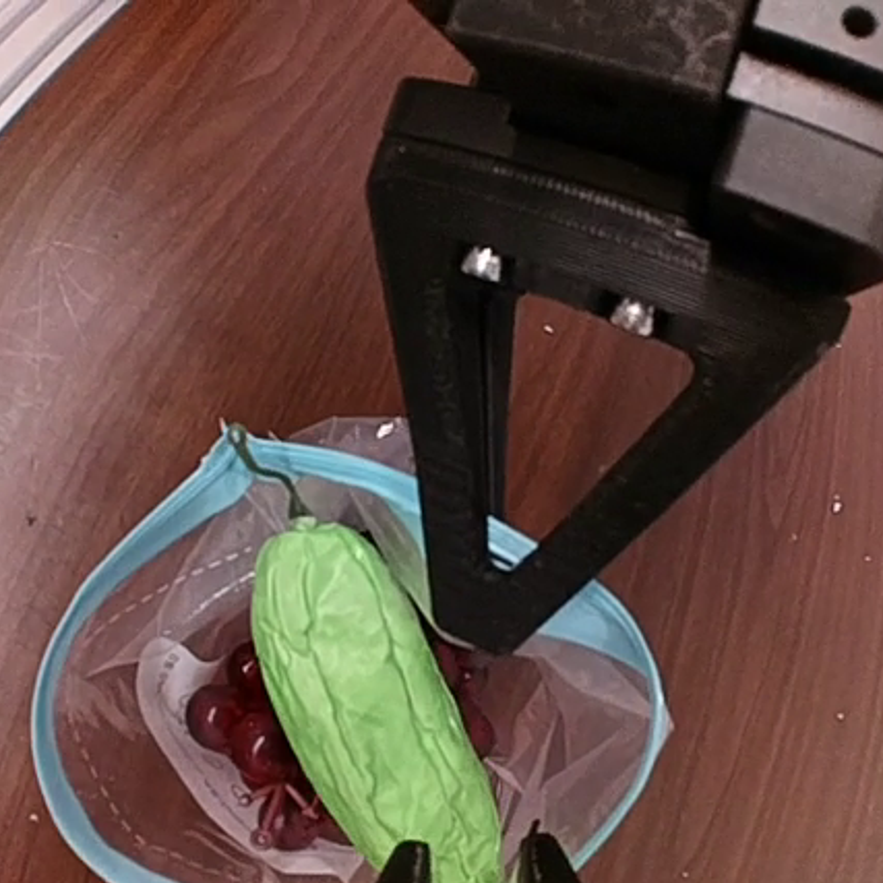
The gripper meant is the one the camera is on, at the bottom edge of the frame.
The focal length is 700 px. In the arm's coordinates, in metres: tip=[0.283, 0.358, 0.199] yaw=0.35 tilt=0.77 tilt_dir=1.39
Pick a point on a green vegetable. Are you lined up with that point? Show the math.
Green vegetable: pixel (360, 697)
Spot straight below the gripper: (394, 820)
Gap right in the image ≈ -0.005 m
Gap up in the image ≈ 0.024 m
Image right, in the arm's axes = (cos(yaw), sin(yaw)) = (cos(0.35), sin(0.35)) = (0.939, 0.343)
Image up, in the arm's axes = (-sin(yaw), cos(yaw)) = (-0.343, 0.939)
Move = gap right × image right + gap up × image up = -0.005 × (0.939, 0.343) + 0.024 × (-0.343, 0.939) = (-0.013, 0.021) m
Target = tip + move = (0.283, 0.358) + (-0.013, 0.021) = (0.270, 0.379) m
Length of the move = √((-0.013)² + 0.021²) = 0.025 m
Lined up (within 0.02 m)? 0.025 ≥ 0.02, so no
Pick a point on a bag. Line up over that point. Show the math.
Bag: pixel (145, 805)
Spot straight below the gripper: (394, 820)
Gap right in the image ≈ -0.047 m
Gap up in the image ≈ -0.027 m (as if seen from straight overhead; perspective puts the point's pixel above the landing spot)
Image right, in the arm's axes = (cos(yaw), sin(yaw)) = (cos(0.35), sin(0.35)) = (0.939, 0.343)
Image up, in the arm's axes = (-sin(yaw), cos(yaw)) = (-0.343, 0.939)
Move = gap right × image right + gap up × image up = -0.047 × (0.939, 0.343) + (-0.027) × (-0.343, 0.939) = (-0.035, -0.041) m
Target = tip + move = (0.283, 0.358) + (-0.035, -0.041) = (0.248, 0.317) m
Length of the move = √((-0.035)² + (-0.041)²) = 0.054 m
Lined up already (within 0.02 m)? 0.054 ≥ 0.02, so no
